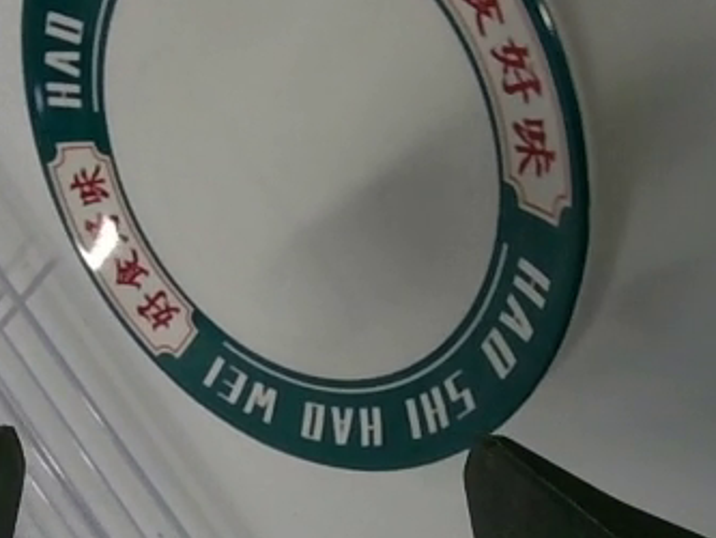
Depth-wise, of the point at (377, 78) and the point at (216, 272), the nearer is the point at (377, 78).
The estimated distance from the point at (478, 302) to the point at (441, 229) is 0.8 inches.
Along the camera's viewing axis, the point at (478, 302) is 8.3 inches out.
